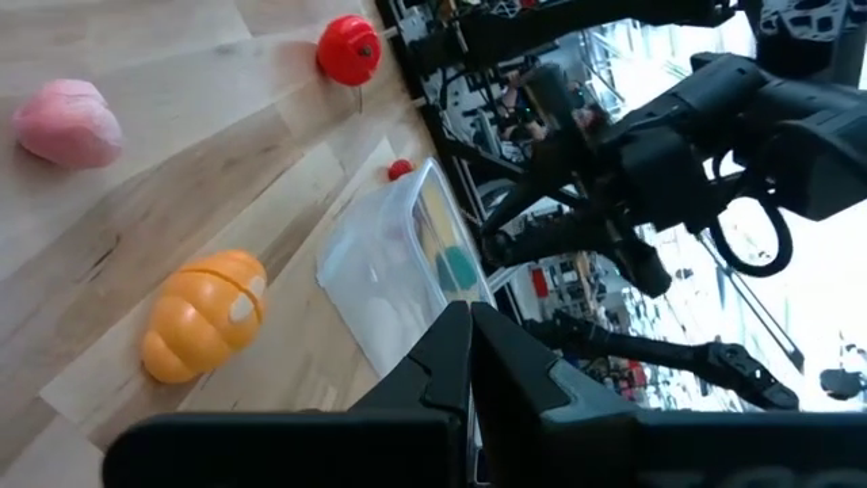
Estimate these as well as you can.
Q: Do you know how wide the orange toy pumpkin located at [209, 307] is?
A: 0.043 metres
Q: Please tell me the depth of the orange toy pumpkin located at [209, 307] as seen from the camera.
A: 0.185 metres
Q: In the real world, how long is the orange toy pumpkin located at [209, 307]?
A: 0.062 metres
